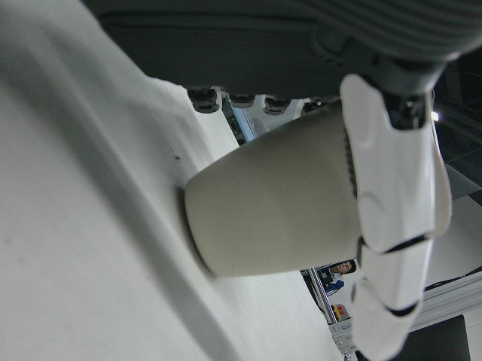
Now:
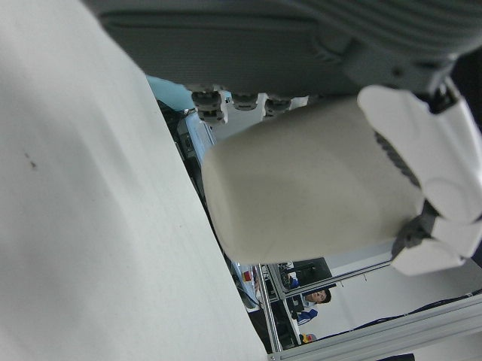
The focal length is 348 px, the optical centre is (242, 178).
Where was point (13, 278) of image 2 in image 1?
[197, 267]
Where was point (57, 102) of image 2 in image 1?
[168, 95]
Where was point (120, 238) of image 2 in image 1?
hidden
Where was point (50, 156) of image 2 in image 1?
[180, 149]
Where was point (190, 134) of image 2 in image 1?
[237, 118]
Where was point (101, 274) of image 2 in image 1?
hidden
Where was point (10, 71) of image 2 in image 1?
hidden
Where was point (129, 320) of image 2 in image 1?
[257, 300]
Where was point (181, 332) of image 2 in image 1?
[283, 308]
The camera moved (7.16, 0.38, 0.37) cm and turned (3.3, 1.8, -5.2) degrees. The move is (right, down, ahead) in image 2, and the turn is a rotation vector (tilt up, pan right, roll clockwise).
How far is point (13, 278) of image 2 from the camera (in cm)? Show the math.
In image 1: (197, 267)
Lens distortion: small
Corrected for the turn = (197, 267) rotated by (-3.3, -1.8, 5.2) degrees = (176, 284)
Parallax in x = 176 - 13 = 163 px
Pixels from centre = 176 - 242 = -66 px
Depth = (focal length * move right - pixels from centre * move ahead) / parallax = (348 * 7.16 - (-66) * 0.37) / 163 = (2491.68 - (-24.42)) / 163 = 2516.1 / 163 = 15.4 cm
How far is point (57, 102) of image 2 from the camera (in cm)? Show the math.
In image 1: (168, 95)
Lens distortion: small
Corrected for the turn = (168, 95) rotated by (-3.3, -1.8, 5.2) degrees = (164, 109)
Parallax in x = 164 - 57 = 107 px
Pixels from centre = 164 - 242 = -78 px
Depth = (focal length * move right - pixels from centre * move ahead) / parallax = (348 * 7.16 - (-78) * 0.37) / 107 = (2491.68 - (-28.86)) / 107 = 2520.54 / 107 = 23.6 cm
